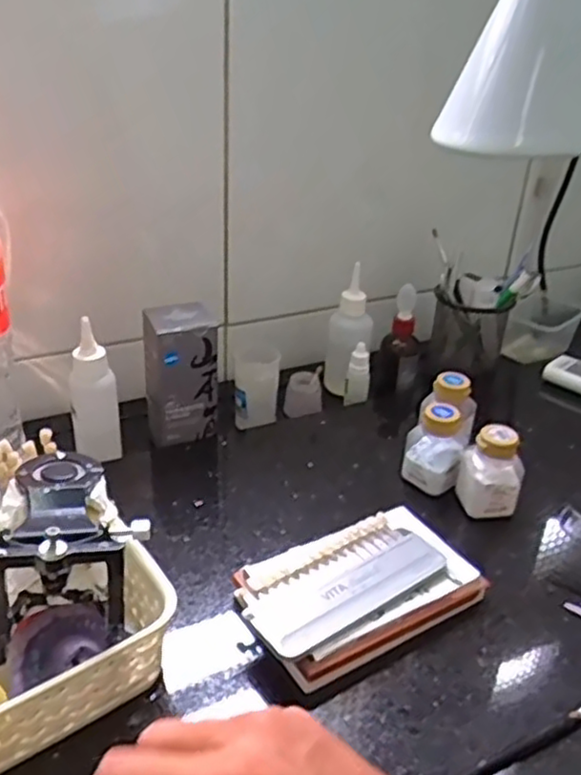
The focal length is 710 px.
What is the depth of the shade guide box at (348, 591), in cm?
49.7
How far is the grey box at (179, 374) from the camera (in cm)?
65.6
